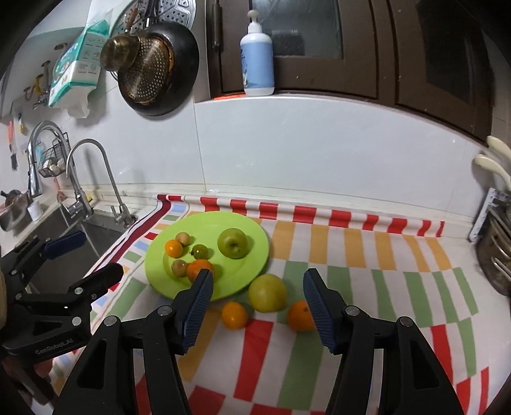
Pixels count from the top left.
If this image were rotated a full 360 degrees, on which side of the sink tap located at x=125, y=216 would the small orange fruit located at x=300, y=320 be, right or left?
right

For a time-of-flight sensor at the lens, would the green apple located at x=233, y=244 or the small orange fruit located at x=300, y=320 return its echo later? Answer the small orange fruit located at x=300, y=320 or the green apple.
the green apple

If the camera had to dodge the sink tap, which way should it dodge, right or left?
right

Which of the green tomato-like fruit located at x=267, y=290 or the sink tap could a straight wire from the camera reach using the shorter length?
the green tomato-like fruit

